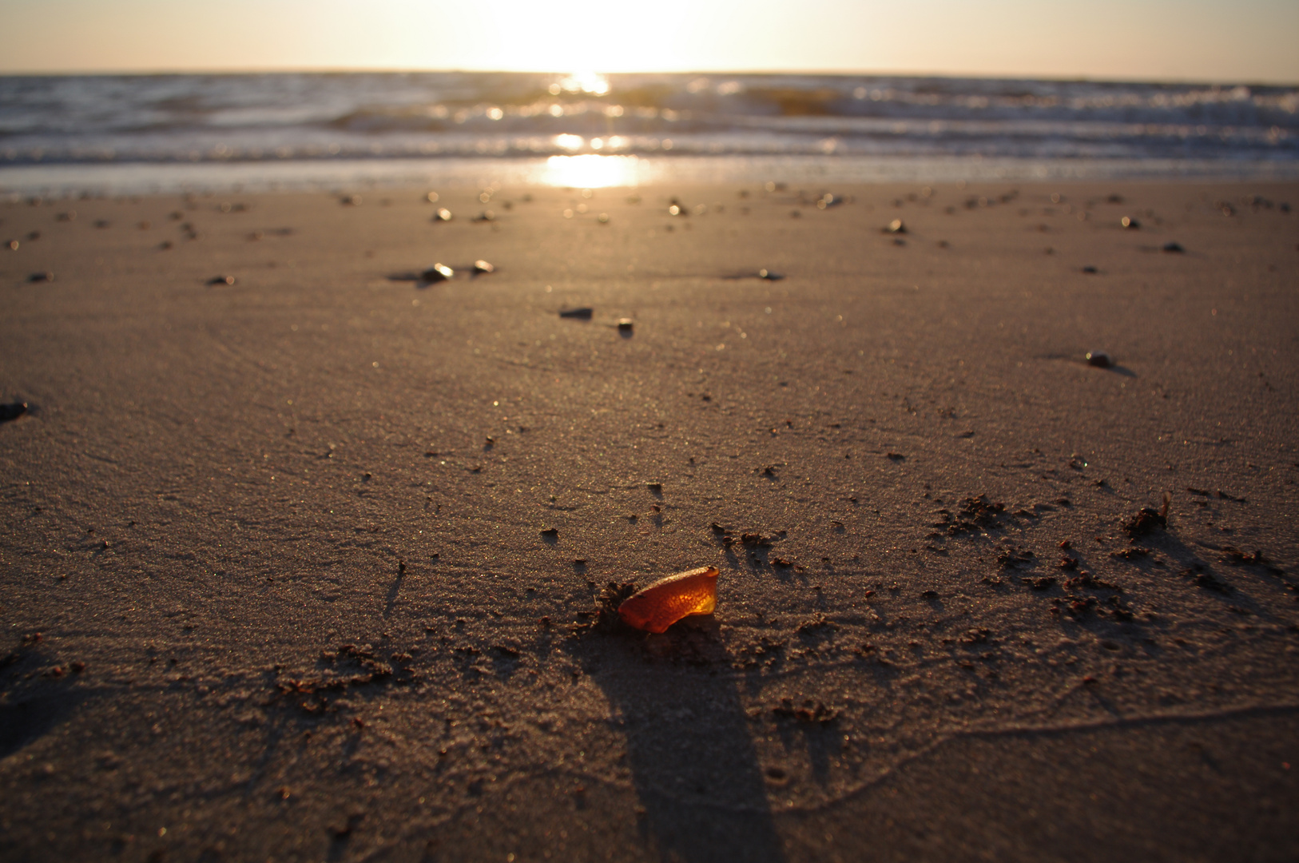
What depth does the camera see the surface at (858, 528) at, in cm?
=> approximately 37.1 cm
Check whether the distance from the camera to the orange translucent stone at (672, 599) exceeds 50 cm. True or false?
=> false
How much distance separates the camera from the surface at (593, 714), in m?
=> approximately 0.305 m
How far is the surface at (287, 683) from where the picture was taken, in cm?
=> approximately 31.4 cm
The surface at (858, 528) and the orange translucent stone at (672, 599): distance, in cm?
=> approximately 8.8 cm
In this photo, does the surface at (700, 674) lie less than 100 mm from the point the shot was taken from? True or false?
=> false
